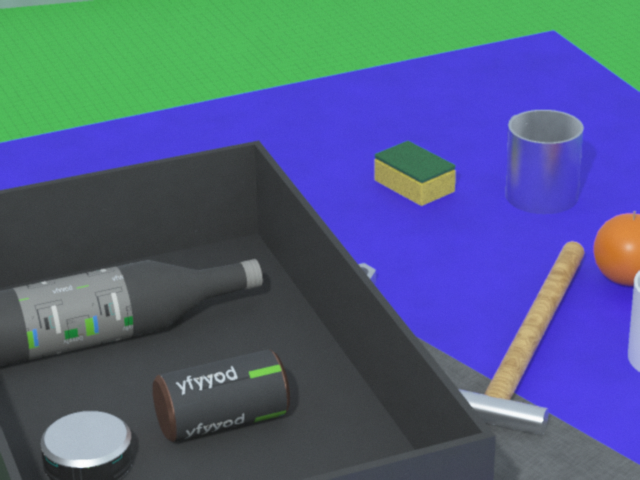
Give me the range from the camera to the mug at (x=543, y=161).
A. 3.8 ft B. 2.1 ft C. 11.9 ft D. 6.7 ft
D
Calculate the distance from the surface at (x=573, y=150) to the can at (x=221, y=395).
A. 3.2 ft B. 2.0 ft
B
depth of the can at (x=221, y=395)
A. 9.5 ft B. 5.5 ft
B
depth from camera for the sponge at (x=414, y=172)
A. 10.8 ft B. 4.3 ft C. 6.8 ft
C
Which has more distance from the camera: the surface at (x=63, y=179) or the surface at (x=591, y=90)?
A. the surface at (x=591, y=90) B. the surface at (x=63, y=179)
A
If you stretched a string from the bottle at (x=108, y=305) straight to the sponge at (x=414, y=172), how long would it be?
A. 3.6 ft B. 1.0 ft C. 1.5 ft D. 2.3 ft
C
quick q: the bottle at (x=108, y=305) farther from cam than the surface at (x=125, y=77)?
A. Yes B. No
B
